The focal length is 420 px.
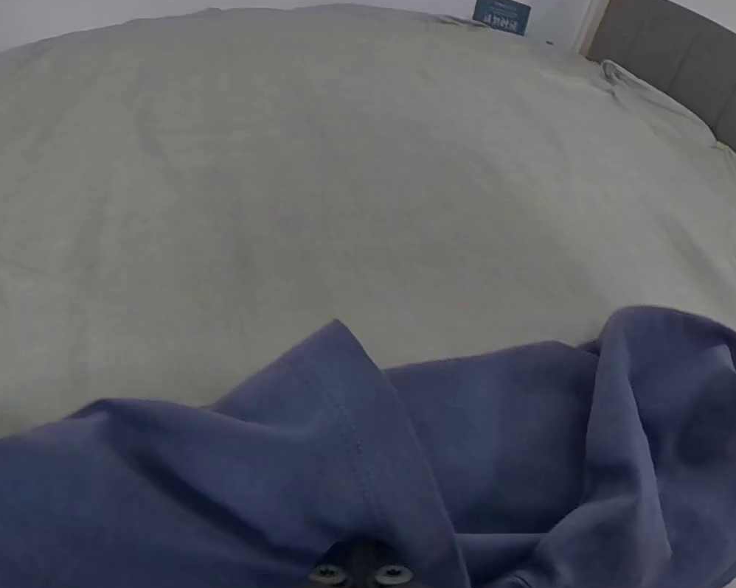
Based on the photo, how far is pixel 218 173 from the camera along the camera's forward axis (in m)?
0.24

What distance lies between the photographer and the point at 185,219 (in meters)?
0.20

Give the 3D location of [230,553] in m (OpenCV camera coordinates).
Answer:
(-0.041, 0.076, 0.103)

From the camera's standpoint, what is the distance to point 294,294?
7.23 inches

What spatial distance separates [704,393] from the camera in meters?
0.15

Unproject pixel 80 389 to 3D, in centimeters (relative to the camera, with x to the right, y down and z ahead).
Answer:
(-10.9, 3.2, 13.1)

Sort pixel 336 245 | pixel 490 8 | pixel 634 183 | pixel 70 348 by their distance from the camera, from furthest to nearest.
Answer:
pixel 490 8
pixel 634 183
pixel 336 245
pixel 70 348

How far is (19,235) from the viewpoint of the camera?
17.9cm

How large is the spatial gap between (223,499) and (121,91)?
38.1cm

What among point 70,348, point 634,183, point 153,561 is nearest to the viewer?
point 153,561

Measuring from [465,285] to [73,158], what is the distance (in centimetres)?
26.8

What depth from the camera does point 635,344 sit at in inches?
6.58

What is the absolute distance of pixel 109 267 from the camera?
0.17m

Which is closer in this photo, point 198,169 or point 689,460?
point 689,460

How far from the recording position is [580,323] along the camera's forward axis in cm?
21.3

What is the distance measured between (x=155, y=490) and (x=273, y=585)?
0.05 metres

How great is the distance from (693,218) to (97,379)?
54.2 centimetres

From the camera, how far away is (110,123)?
27.2 cm

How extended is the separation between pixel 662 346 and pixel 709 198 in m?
0.46

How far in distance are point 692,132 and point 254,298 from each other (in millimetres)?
950

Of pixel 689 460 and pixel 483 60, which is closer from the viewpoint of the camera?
pixel 689 460

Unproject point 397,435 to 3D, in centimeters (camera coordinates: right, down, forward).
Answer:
(0.9, 4.3, 12.1)

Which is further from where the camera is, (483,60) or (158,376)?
(483,60)
